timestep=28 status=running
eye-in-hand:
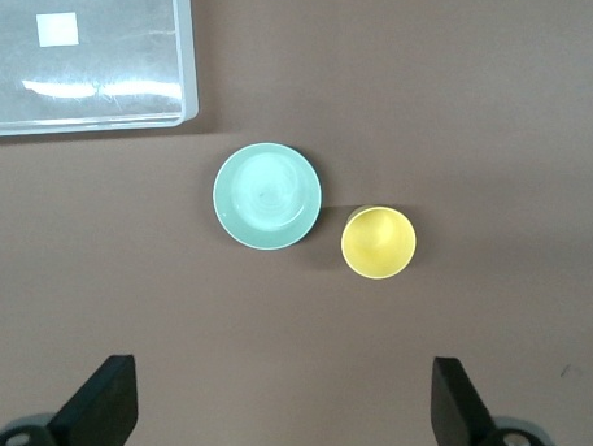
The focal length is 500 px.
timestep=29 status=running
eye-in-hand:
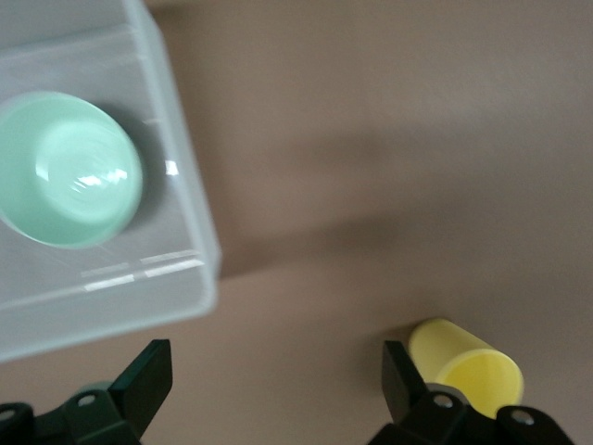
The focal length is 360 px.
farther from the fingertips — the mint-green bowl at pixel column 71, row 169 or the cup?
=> the mint-green bowl
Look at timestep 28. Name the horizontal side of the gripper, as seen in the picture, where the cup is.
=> right
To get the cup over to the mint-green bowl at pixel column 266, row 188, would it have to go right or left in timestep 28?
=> left
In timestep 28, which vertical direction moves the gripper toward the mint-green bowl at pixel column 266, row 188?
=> up
